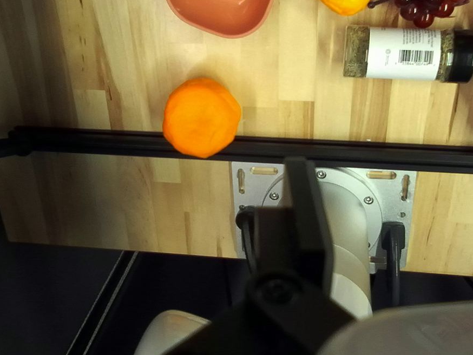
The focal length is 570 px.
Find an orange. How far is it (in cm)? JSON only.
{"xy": [203, 108], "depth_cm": 51.6}
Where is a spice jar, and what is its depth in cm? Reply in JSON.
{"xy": [390, 53], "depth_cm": 47.4}
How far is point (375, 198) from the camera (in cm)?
58.9
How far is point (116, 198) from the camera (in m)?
0.65
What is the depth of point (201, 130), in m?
0.52
